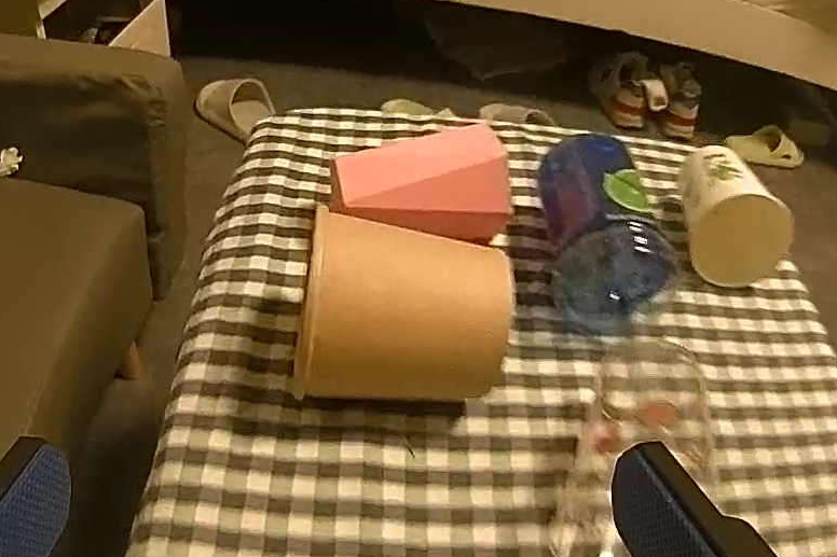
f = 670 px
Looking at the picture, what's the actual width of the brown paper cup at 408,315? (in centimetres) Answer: Probably around 8.7 centimetres.
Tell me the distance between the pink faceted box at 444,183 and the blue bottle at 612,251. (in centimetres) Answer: Roughly 9.9 centimetres.
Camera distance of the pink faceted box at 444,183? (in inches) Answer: 14.2 inches or so.
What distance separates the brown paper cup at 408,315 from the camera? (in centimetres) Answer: Looks like 27.0 centimetres.
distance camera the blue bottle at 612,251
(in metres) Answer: Estimated at 0.321 metres.
